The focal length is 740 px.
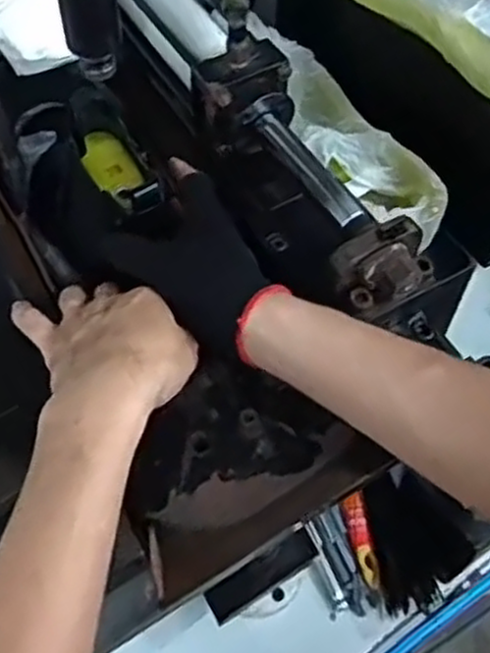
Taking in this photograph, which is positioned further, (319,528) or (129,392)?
(319,528)

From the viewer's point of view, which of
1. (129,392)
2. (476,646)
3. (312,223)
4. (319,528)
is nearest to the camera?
(129,392)

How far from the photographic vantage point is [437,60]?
64.2 cm

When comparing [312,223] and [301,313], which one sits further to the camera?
[312,223]

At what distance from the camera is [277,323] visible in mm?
442

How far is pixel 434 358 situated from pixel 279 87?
247 mm

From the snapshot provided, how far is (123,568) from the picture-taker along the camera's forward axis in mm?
452

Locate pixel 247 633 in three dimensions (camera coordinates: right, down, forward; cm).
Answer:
(0.1, 25.2, 71.6)

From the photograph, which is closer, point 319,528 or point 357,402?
point 357,402

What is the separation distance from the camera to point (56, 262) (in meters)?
0.60

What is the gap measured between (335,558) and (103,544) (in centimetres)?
40.7

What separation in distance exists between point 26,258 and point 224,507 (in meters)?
0.25

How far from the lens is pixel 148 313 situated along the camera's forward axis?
45.5 centimetres

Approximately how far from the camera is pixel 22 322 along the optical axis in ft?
1.60

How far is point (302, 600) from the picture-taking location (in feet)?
2.37

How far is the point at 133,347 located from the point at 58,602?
12.6 centimetres

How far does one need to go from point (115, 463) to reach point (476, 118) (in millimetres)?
471

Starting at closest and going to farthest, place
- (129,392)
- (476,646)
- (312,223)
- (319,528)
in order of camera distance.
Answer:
(129,392)
(312,223)
(319,528)
(476,646)

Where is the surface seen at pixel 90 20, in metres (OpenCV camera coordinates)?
(-0.090, -0.178, 0.404)

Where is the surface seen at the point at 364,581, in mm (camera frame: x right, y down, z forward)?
(106, 216, 736)

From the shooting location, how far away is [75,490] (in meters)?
0.37

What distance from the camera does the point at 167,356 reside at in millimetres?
430

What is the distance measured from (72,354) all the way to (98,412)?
0.05 meters
